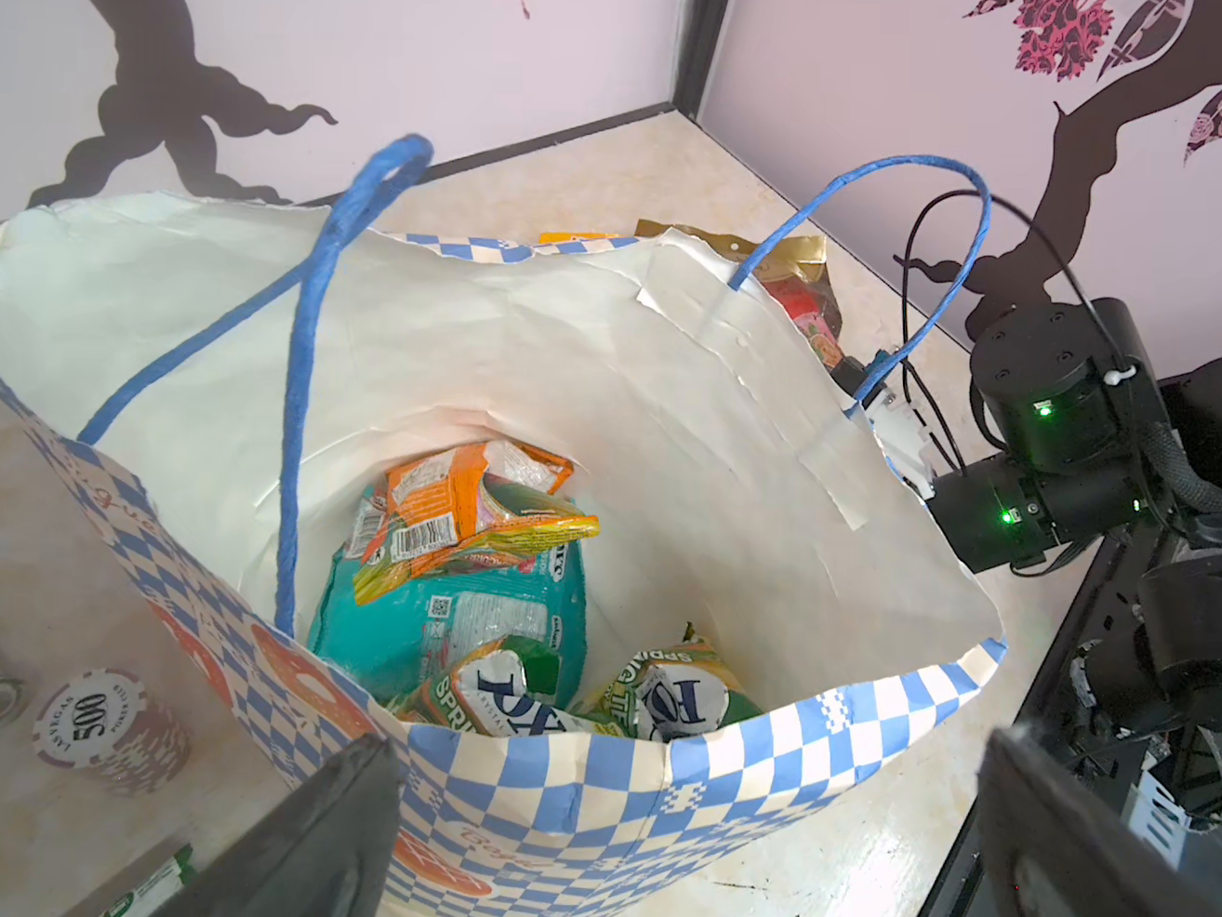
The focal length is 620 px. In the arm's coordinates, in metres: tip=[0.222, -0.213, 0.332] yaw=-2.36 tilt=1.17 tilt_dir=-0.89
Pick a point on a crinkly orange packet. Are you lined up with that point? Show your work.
Crinkly orange packet: at (456, 504)
Where the gripper would land, going straight down: (598, 860)
Offset right in the picture ≈ -0.077 m
Offset up in the picture ≈ 0.169 m
Picture right, in the arm's axes = (cos(yaw), sin(yaw)) = (cos(-2.36), sin(-2.36)) = (-0.710, -0.704)
Picture up, in the arm's axes = (-sin(yaw), cos(yaw)) = (0.704, -0.710)
Move = offset right × picture right + offset up × picture up = -0.077 × (-0.710, -0.704) + 0.169 × (0.704, -0.710) = (0.174, -0.066) m
Target = tip + move = (0.222, -0.213) + (0.174, -0.066) = (0.396, -0.279) m
Length of the move = √(0.174² + (-0.066)²) = 0.186 m
Lined up (within 0.02 m)? 0.186 ≥ 0.02, so no
